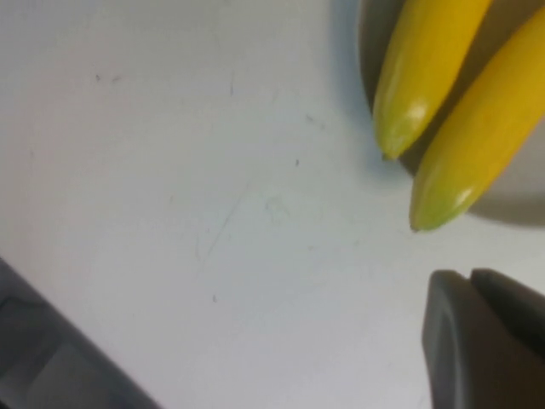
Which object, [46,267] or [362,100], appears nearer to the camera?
[362,100]

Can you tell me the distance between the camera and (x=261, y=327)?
325mm

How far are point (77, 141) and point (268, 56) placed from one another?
0.424ft

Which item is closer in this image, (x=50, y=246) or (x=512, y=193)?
(x=512, y=193)

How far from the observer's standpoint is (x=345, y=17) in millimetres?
288

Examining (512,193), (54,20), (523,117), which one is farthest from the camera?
(54,20)

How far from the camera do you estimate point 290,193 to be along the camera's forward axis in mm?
309

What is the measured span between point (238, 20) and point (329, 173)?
101 mm

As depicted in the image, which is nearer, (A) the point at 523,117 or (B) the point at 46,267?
(A) the point at 523,117

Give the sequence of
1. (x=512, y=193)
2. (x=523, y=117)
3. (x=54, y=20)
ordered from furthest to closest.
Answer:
(x=54, y=20), (x=512, y=193), (x=523, y=117)

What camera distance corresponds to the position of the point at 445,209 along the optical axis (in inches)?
9.43

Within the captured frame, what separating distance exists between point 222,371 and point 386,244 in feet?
0.435

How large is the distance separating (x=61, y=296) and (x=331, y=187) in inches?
7.50

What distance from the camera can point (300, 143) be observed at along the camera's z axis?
0.998 feet

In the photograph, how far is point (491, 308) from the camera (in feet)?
0.317

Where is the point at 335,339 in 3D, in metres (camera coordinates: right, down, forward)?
(0.040, 0.076, 0.319)

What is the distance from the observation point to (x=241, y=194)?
314 mm

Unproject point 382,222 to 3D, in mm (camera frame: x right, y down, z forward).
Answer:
(66, 4, 304)

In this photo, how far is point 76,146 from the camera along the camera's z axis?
324 millimetres

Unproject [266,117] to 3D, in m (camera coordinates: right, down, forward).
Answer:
(-0.003, -0.058, 0.305)

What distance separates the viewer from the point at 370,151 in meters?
0.298

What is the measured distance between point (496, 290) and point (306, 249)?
0.211 m
